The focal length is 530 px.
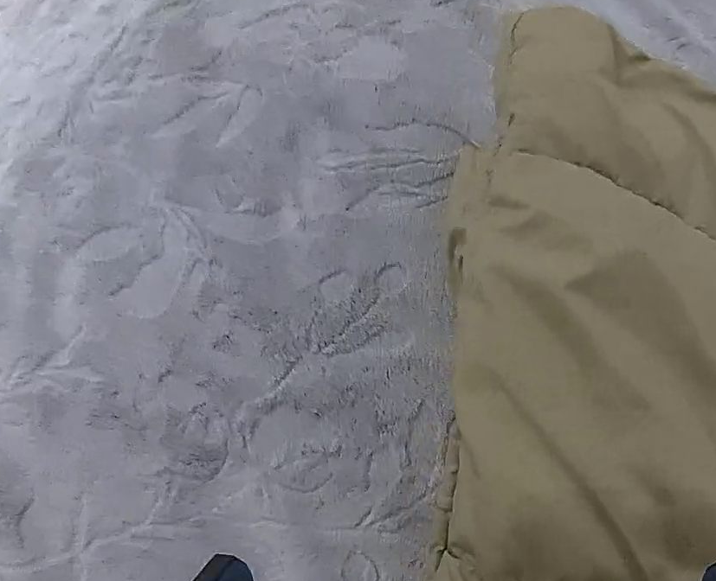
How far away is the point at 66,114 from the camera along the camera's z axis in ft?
0.878

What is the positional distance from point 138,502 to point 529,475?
0.149 m

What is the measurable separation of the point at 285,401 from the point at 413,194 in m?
0.102

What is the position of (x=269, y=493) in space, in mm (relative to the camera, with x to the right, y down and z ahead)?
(-34, 71, 183)

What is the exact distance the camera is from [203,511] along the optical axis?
18.0 cm

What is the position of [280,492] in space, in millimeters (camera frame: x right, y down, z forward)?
(-30, 71, 183)

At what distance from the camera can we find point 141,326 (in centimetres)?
21.2

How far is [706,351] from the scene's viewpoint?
0.115 metres

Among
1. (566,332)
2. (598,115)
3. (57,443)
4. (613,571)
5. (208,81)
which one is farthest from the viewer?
(208,81)

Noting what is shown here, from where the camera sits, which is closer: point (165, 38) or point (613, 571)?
point (613, 571)

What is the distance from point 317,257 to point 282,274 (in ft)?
0.052

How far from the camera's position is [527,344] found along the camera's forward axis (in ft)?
0.394

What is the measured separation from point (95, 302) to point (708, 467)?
234mm

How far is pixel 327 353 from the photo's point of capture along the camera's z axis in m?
0.204

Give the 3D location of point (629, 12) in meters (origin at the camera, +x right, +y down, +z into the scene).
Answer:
(0.163, -0.196, 0.290)

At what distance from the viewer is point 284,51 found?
272 mm

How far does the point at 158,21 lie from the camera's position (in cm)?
29.2

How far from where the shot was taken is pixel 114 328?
21.2 cm

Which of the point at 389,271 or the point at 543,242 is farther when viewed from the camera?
the point at 389,271

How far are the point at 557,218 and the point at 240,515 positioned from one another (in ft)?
0.477

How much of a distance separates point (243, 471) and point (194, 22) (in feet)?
0.848

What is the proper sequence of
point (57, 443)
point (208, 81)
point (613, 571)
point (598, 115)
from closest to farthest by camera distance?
point (613, 571) < point (598, 115) < point (57, 443) < point (208, 81)

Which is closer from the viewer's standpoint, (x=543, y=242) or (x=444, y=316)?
(x=543, y=242)
